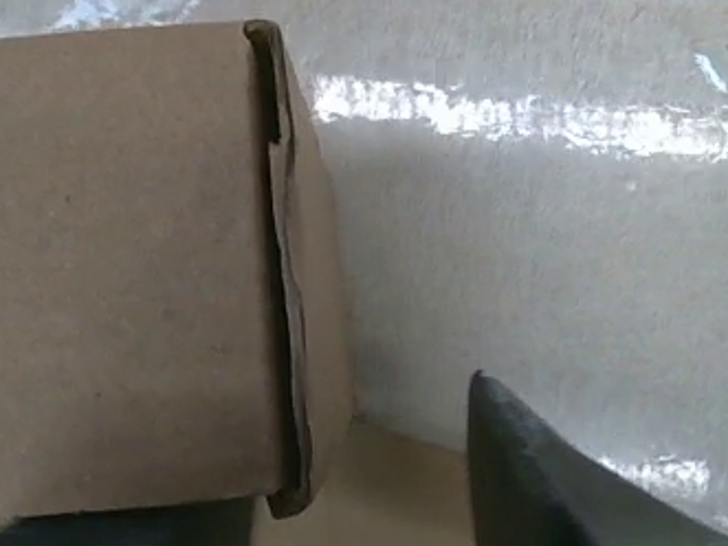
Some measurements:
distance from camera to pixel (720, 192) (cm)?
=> 18.1 cm
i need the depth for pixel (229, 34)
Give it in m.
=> 0.102 m
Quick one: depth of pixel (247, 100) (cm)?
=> 10.0 cm
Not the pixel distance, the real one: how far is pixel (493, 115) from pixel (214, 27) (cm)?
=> 9.0 cm
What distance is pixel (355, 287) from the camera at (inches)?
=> 7.2 in
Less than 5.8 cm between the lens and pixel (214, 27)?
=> No
